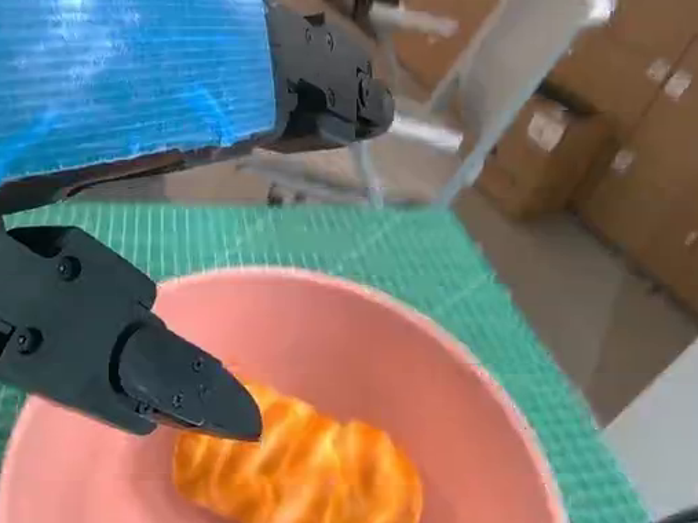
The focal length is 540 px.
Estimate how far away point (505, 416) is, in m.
0.224
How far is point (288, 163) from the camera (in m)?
1.039
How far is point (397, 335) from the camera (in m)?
0.265
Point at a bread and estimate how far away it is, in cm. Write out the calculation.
Location: (303, 476)
Opposite edges: (184, 432), (418, 520)
Size in the image = sqrt((418 - 184)^2 + (520 - 432)^2) = 250 px
Actual size ≈ 10.8 cm
Distance from the camera = focal length * actual size / size in the image = 540 * 10.8 / 250 = 23.3 cm
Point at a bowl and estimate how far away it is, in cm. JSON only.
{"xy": [468, 383], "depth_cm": 24.1}
